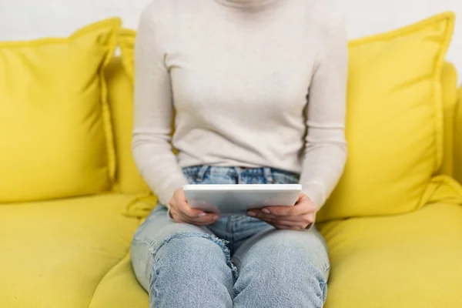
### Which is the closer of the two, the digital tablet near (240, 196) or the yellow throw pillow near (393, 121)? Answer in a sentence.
Looking at the digital tablet near (240, 196) and the yellow throw pillow near (393, 121), the camera sits closer to the digital tablet.

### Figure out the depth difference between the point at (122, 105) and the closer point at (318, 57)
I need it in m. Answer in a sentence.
The point at (122, 105) is farther from the camera than the point at (318, 57) by 0.33 meters.

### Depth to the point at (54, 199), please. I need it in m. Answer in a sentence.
The camera sees the point at (54, 199) at a depth of 2.09 meters.

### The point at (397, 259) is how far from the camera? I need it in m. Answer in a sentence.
The point at (397, 259) has a depth from the camera of 1.63 meters.

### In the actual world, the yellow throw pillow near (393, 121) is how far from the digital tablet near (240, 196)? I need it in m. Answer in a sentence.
Measured point to point, the yellow throw pillow near (393, 121) and the digital tablet near (240, 196) are 0.58 meters apart.

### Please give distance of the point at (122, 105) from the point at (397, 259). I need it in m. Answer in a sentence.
The 3D distance between the point at (122, 105) and the point at (397, 259) comes to 0.92 meters.

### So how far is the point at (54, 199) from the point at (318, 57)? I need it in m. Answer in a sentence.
As the crow flies, the point at (54, 199) to the point at (318, 57) is 0.82 meters.

